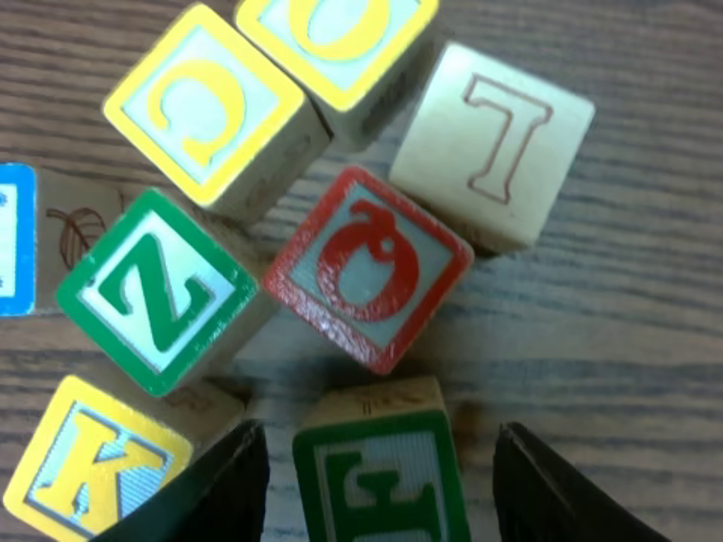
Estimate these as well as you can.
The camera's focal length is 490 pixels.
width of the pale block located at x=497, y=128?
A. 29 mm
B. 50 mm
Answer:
A.
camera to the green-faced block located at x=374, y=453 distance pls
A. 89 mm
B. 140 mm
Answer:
A.
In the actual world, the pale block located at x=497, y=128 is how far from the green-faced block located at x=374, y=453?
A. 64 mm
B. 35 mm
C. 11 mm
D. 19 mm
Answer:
A.
